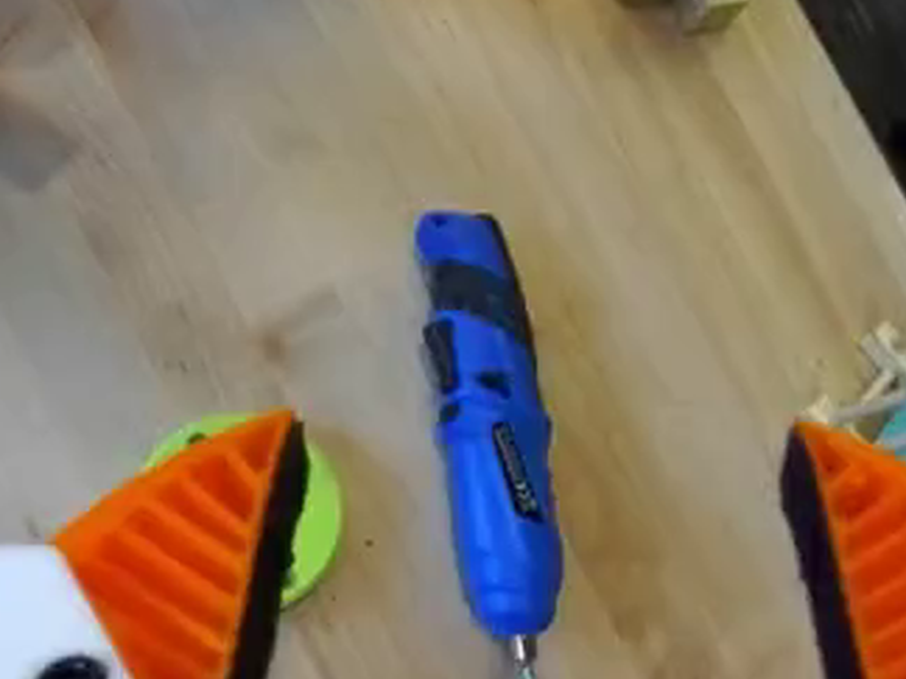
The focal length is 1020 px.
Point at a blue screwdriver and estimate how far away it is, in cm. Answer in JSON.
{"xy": [479, 412], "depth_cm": 46.7}
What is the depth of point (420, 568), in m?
0.48
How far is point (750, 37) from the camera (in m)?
0.63
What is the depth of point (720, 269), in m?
0.58
